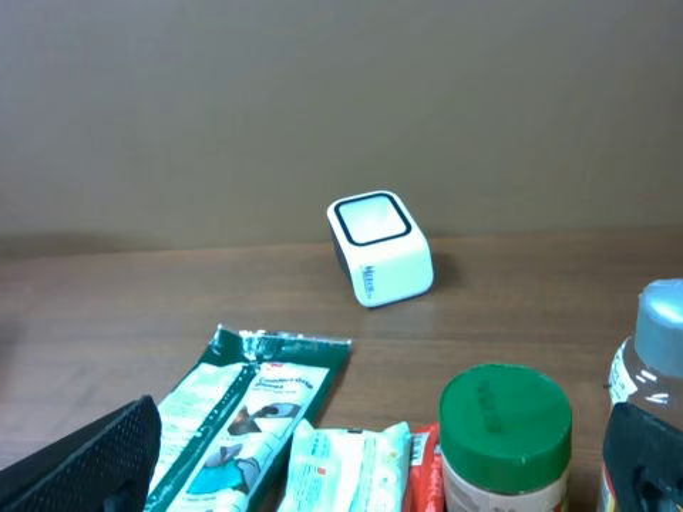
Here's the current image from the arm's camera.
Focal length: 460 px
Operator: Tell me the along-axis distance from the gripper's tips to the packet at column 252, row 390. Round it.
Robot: 9 in.
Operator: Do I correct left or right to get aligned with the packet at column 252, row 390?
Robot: Left.
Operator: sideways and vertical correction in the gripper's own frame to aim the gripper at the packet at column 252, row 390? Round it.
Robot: 4 in to the left and 7 in down.
